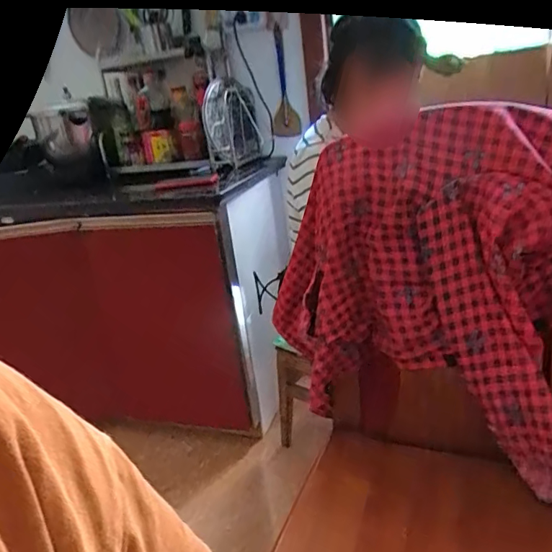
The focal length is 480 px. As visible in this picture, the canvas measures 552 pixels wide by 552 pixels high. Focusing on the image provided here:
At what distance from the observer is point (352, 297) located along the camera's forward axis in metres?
0.803

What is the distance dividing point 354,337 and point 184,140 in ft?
3.342

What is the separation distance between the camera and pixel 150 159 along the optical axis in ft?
5.286

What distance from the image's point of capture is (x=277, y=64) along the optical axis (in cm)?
159.6

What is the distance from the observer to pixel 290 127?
5.493 ft

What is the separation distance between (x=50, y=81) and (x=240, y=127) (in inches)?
27.49

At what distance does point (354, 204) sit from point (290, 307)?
0.288 meters

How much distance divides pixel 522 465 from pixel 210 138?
124.3 cm

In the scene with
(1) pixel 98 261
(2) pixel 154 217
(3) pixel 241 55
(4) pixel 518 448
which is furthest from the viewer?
(1) pixel 98 261

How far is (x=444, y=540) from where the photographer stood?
2.139ft

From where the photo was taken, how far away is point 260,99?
159.7 centimetres

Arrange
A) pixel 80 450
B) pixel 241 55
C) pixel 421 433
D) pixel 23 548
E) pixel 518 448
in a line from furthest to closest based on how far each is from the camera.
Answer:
pixel 241 55 → pixel 421 433 → pixel 518 448 → pixel 80 450 → pixel 23 548

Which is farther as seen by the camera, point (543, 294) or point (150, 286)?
point (150, 286)

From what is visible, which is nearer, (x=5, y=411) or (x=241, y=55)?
(x=5, y=411)

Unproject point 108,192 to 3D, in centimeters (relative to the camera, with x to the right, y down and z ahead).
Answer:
(-57.8, -28.7, 166.3)

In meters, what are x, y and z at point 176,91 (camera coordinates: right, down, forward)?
(-0.337, -0.629, 1.642)

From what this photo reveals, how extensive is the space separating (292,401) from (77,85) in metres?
1.282

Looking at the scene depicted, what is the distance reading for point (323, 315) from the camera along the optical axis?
794 millimetres

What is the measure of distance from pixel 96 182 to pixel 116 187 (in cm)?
7.9

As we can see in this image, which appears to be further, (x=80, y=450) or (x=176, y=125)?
(x=176, y=125)

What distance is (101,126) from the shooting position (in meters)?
1.649

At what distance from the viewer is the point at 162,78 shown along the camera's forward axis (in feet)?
5.234

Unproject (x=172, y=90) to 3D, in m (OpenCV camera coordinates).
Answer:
(-0.352, -0.632, 1.642)
